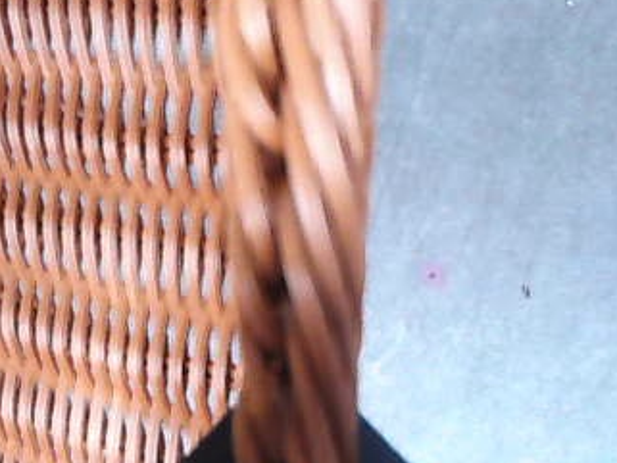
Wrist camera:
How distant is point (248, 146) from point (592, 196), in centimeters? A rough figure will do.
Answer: Looks like 27 cm.
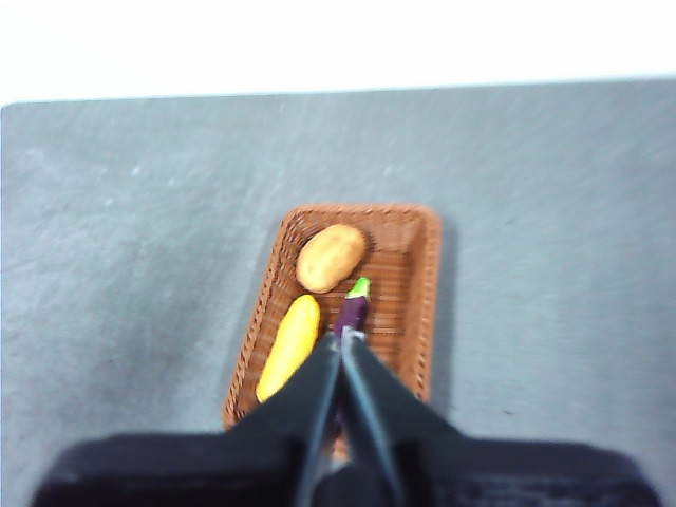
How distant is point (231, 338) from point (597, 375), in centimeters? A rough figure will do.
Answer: Looks like 40 cm.
